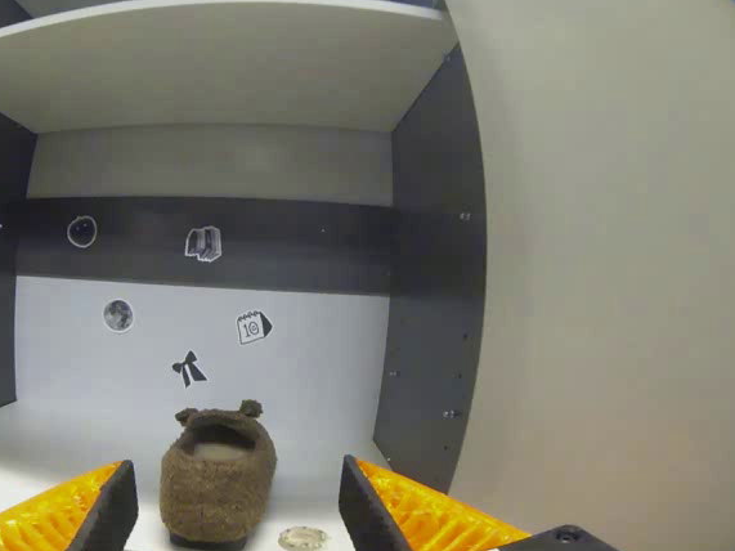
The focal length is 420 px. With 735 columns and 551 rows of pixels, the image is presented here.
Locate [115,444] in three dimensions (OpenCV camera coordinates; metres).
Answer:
(-0.257, 0.210, 0.345)

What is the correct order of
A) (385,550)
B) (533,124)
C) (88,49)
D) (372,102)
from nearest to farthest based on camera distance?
(385,550) < (533,124) < (88,49) < (372,102)

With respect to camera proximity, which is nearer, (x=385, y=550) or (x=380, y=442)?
(x=385, y=550)

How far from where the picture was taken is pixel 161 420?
430mm

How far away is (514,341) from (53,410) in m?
0.534

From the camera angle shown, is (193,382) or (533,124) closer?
(533,124)

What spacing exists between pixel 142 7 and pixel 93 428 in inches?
19.83

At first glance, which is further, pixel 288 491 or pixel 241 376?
pixel 241 376

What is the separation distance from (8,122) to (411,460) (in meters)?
0.638

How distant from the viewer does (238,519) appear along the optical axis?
8.19 inches

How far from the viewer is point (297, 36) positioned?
296mm

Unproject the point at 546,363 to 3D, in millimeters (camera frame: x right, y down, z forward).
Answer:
(90, 45, 184)

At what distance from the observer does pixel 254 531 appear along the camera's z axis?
24.8 cm

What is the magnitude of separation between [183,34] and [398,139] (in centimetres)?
28.8

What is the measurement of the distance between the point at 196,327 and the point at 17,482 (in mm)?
288

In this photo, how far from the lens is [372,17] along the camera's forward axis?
0.272 metres

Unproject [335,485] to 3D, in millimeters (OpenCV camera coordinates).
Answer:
(-17, 226, 349)

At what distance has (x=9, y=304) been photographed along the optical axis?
379mm

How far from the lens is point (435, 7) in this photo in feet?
0.899

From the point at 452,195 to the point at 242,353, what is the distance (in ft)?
1.022

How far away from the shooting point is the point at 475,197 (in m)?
0.289

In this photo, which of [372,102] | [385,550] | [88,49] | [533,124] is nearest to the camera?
[385,550]

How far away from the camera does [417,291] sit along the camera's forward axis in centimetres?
40.7
